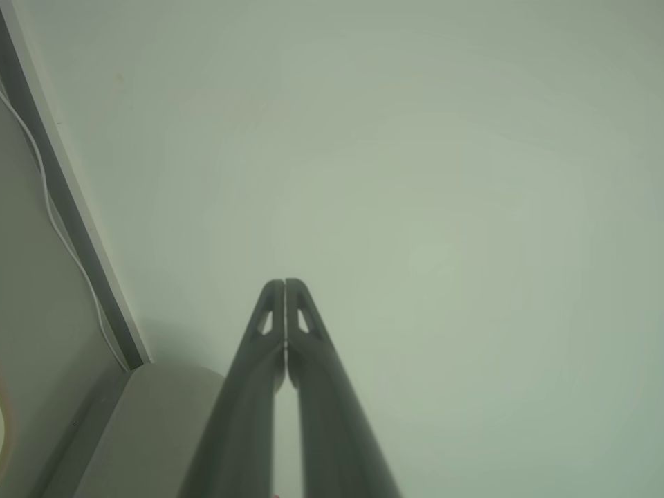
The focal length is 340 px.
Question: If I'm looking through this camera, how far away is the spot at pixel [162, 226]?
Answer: 0.680 m.

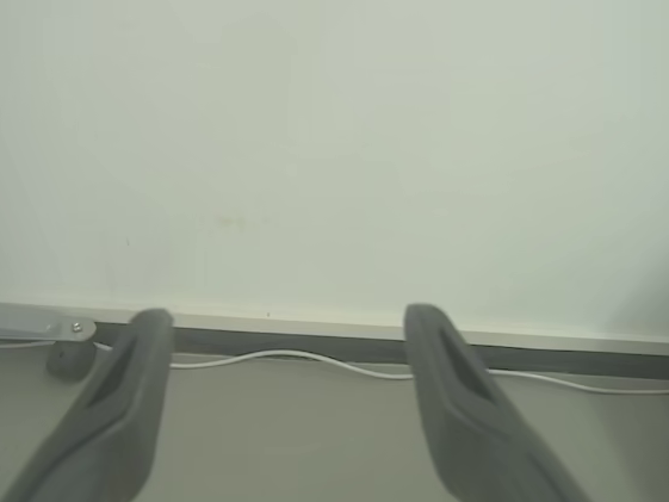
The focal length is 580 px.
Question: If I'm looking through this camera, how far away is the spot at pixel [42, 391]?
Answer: 0.731 m.

